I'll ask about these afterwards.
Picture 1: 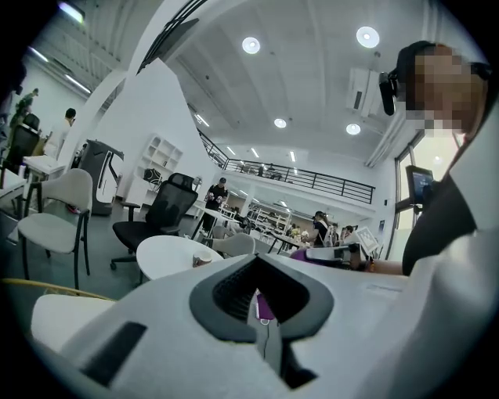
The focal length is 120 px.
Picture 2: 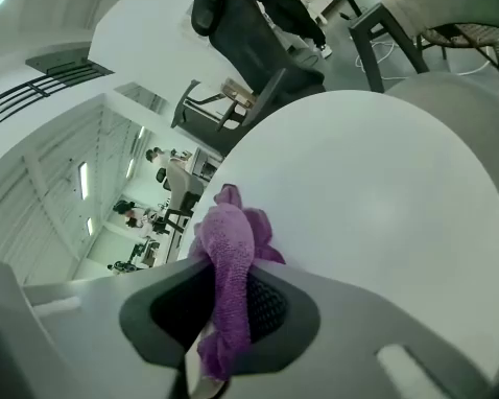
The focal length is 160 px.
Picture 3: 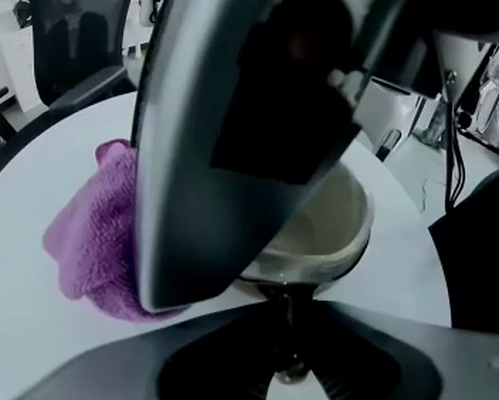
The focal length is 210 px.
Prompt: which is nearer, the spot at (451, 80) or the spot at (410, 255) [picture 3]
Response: spot at (451, 80)

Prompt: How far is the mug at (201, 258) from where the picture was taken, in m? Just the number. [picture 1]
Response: 0.56

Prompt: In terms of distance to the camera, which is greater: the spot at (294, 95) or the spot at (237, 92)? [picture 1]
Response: spot at (237, 92)

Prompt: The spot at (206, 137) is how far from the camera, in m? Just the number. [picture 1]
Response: 5.47

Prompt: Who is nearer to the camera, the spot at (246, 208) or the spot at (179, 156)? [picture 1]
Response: spot at (179, 156)

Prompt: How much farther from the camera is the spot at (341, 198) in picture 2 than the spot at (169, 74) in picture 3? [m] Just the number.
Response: 0.08

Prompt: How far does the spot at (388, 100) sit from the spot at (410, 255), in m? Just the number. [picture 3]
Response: 0.51

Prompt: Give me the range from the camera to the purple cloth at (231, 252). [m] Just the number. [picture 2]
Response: 0.10

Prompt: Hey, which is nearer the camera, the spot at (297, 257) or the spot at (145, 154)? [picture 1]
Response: spot at (297, 257)

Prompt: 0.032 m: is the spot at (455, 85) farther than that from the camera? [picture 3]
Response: yes

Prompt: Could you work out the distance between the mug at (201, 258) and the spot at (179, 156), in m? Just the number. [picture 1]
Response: 3.61

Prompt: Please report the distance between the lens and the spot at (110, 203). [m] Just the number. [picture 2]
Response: 3.74

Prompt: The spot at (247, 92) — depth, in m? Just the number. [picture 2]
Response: 2.57

